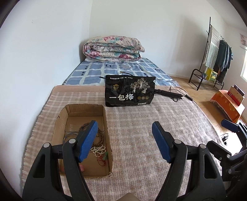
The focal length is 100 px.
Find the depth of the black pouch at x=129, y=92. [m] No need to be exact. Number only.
0.43
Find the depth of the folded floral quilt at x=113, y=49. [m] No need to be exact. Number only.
1.02
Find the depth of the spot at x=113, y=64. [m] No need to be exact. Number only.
1.04
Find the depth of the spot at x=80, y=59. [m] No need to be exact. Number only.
1.01
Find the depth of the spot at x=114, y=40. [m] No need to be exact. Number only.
0.94
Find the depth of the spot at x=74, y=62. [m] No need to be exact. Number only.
0.84
